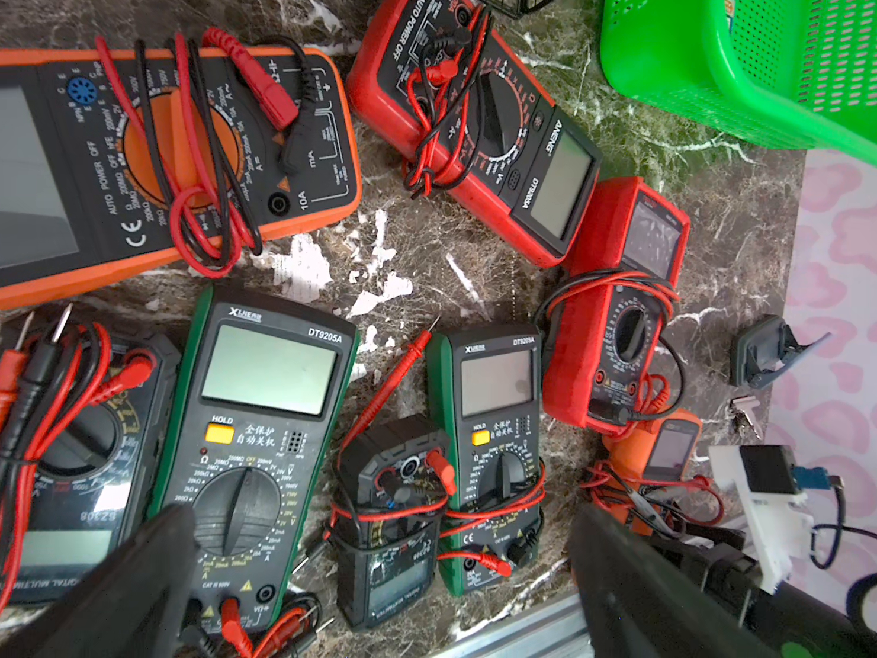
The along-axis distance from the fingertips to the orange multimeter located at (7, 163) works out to 3.3 inches.
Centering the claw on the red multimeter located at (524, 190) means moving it 3.6 inches to the right and 1.3 inches up.
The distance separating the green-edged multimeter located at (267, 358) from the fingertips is 4.9 inches.
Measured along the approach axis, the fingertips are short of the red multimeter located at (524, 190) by 7.6 inches.
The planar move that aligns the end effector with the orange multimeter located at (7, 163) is 5.2 inches to the left and 2.6 inches up.
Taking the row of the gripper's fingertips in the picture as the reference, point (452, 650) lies below it.
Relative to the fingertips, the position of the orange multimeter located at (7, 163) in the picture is higher.
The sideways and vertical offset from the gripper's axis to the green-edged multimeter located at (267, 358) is 2.3 inches to the left and 1.1 inches down.
